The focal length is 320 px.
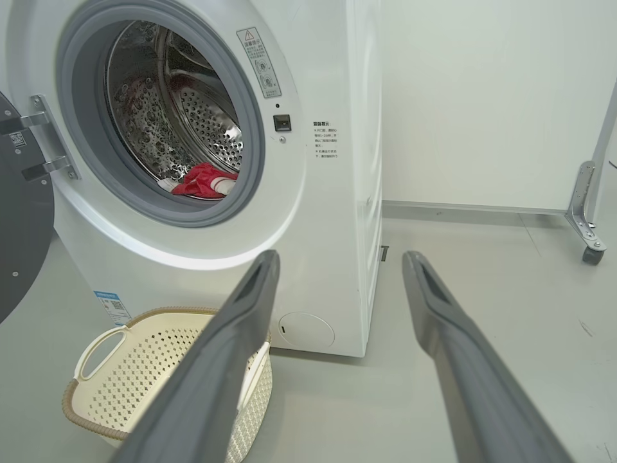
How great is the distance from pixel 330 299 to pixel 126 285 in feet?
1.355

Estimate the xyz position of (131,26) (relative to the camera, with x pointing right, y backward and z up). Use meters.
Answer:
(-0.256, -0.485, 0.297)

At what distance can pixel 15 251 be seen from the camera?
0.471m

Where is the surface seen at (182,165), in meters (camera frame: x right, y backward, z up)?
(-0.317, -0.832, 0.167)

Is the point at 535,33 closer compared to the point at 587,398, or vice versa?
the point at 587,398

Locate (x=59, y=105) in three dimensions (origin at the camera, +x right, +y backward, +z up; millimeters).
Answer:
(-371, -496, 187)

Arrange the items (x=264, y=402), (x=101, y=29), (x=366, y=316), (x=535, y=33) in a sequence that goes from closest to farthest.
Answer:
1. (x=101, y=29)
2. (x=264, y=402)
3. (x=366, y=316)
4. (x=535, y=33)

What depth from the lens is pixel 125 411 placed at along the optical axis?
21.19 inches

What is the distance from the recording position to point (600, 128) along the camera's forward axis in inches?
29.67

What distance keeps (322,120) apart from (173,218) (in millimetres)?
308

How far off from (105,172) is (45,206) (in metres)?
0.101

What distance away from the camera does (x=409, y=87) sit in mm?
844

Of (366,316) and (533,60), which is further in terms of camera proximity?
(533,60)

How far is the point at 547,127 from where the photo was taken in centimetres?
79.0

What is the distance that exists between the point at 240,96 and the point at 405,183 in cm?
69.0

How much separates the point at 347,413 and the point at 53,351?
69.6cm

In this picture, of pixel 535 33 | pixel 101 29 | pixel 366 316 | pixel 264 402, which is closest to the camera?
pixel 101 29

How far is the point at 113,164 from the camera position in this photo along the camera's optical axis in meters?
0.550

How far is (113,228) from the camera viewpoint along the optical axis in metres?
0.588

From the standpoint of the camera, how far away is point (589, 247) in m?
0.763

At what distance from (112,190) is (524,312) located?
0.860 m

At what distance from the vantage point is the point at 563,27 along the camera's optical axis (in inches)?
26.85

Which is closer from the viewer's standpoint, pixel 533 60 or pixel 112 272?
pixel 112 272
